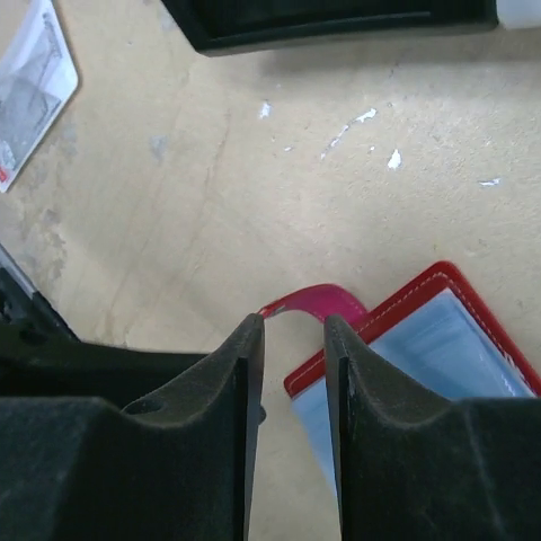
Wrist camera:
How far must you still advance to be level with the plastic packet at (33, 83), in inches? Depth-wise, along the approach, the plastic packet at (33, 83) lies in front of the fingers by 9.3 inches.
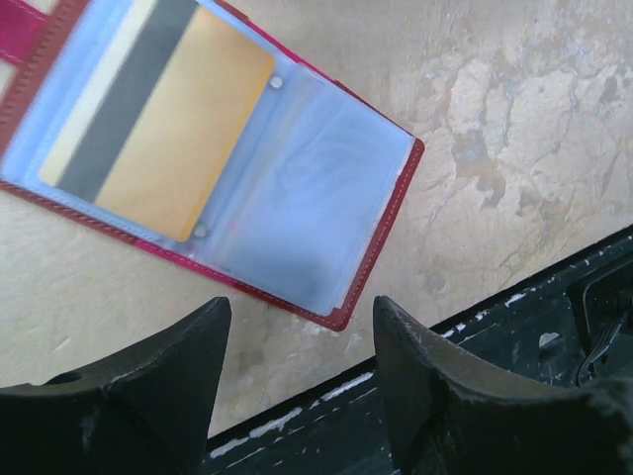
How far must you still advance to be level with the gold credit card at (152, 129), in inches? Depth-wise, along the approach, the gold credit card at (152, 129) lies in front of the fingers by 1.8 inches.
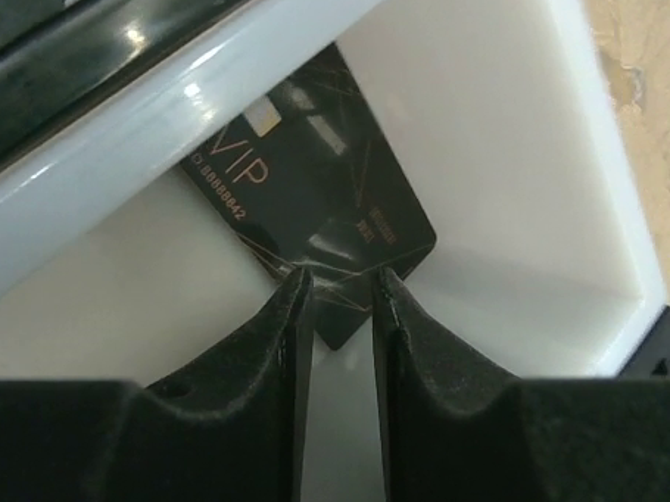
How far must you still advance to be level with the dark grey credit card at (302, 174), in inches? Depth-wise, along the approach, the dark grey credit card at (302, 174) lies in front of the fingers by 1.4 inches.
